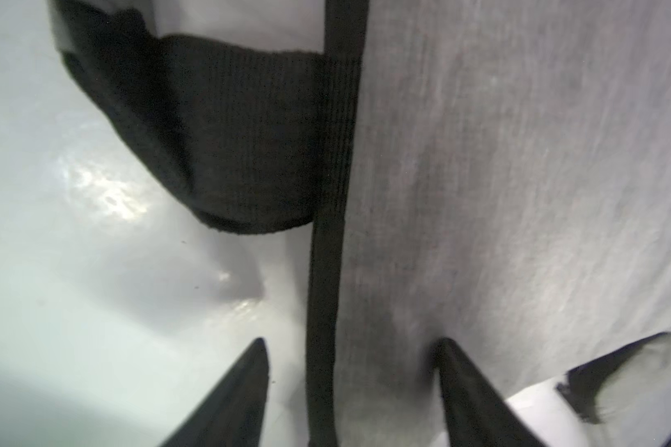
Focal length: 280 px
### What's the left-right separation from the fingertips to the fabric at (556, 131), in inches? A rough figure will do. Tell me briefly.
Looks like 3 inches right.

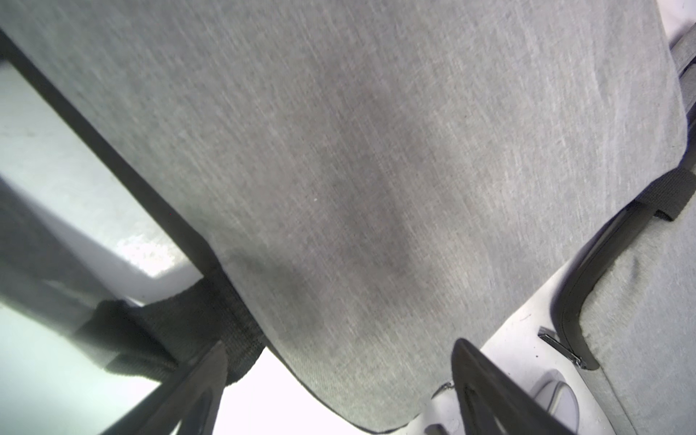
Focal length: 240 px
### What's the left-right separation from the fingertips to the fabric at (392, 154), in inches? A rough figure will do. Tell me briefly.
Looks like 1 inch right.

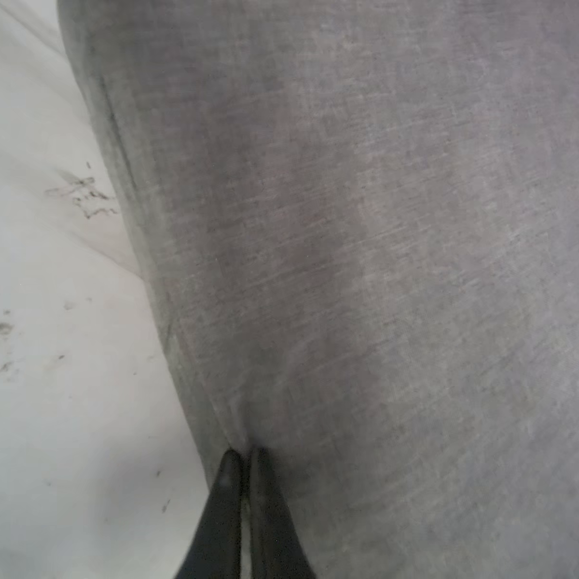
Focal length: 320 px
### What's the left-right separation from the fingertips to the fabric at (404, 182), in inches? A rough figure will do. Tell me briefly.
Looks like 2 inches right.

